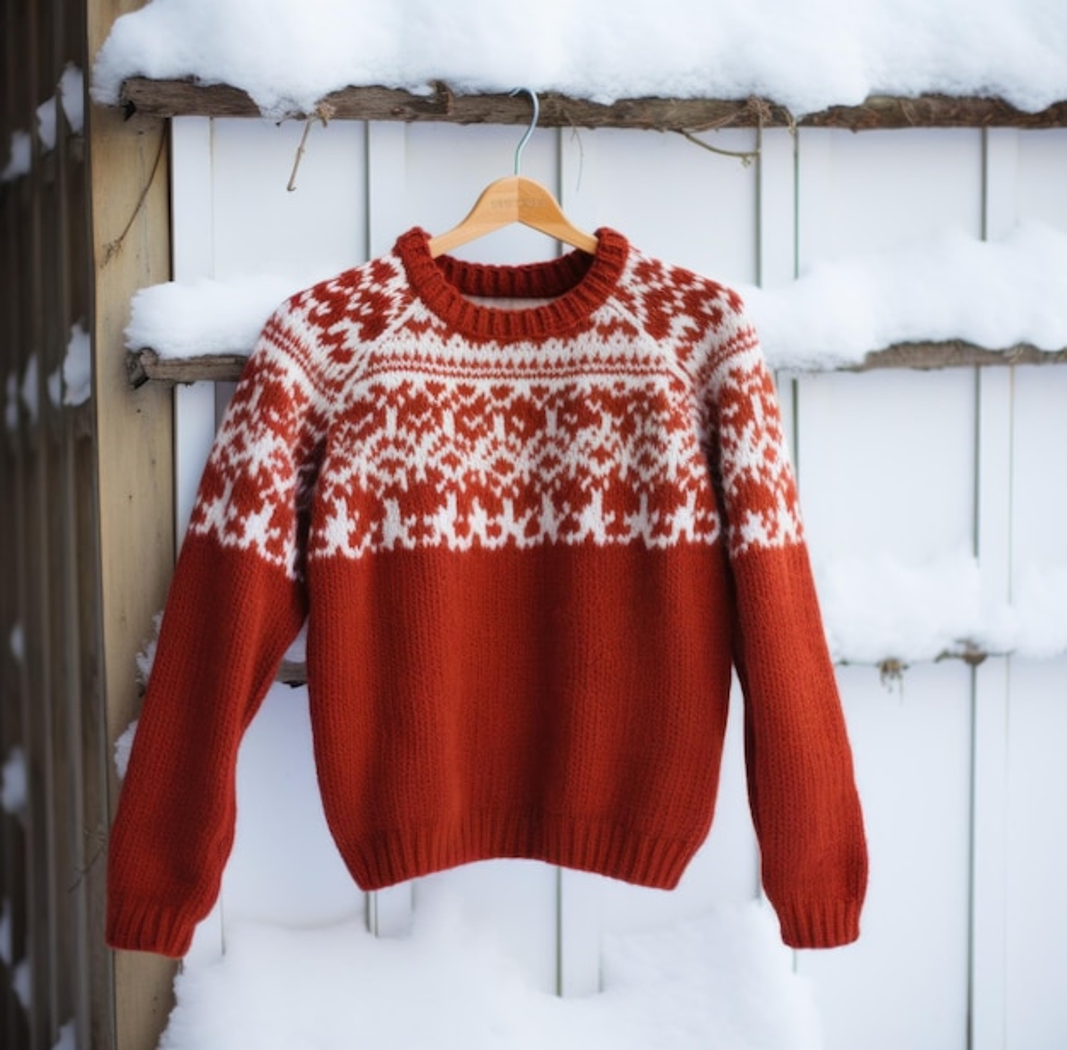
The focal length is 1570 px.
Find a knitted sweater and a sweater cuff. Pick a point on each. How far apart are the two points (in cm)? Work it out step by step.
Knitted sweater: pixel (501, 592), depth ≈ 188.3 cm
Sweater cuff: pixel (150, 929), depth ≈ 178.0 cm
Offset in the image plane ≈ 54.8 cm
Depth offset = 188.3 - 178.0 = 10.3 cm
Straight-line distance = √(offset in the image plane² + depth offset²) = √(54.8² + 10.3²) = 55.8 cm
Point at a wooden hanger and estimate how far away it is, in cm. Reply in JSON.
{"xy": [515, 208], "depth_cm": 187.0}
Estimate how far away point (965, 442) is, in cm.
214.7
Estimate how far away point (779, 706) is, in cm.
179.1
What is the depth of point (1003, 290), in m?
2.07
